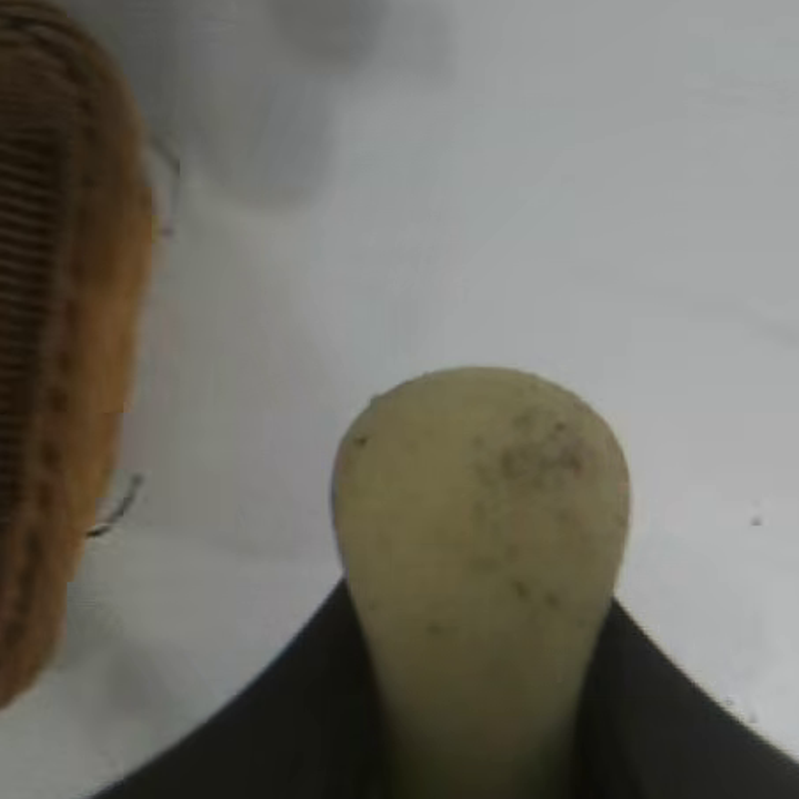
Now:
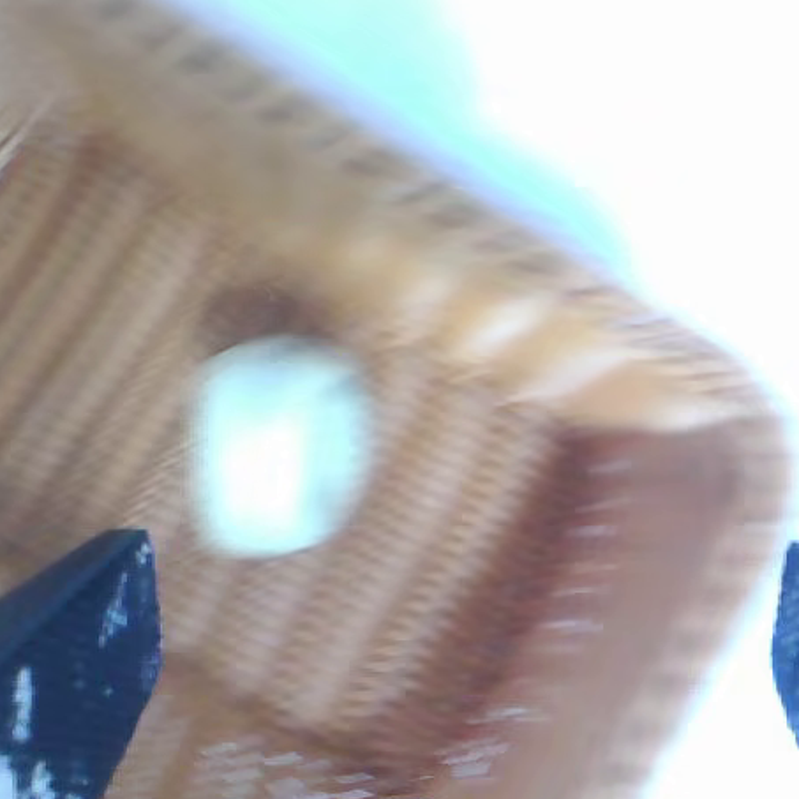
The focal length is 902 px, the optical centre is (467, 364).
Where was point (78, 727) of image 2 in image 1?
on the gripper
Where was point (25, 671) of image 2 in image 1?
on the gripper
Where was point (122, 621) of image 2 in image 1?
on the gripper
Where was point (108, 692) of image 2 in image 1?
on the gripper
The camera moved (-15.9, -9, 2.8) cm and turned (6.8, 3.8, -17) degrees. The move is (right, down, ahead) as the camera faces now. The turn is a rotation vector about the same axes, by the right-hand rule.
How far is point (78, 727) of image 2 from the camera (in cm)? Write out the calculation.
Match in image 1: it moves with the camera, so can't triangulate
Depth by eye ≈ 9.9 cm
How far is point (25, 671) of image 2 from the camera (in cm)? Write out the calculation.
Match in image 1: it moves with the camera, so can't triangulate
Depth by eye ≈ 8.8 cm
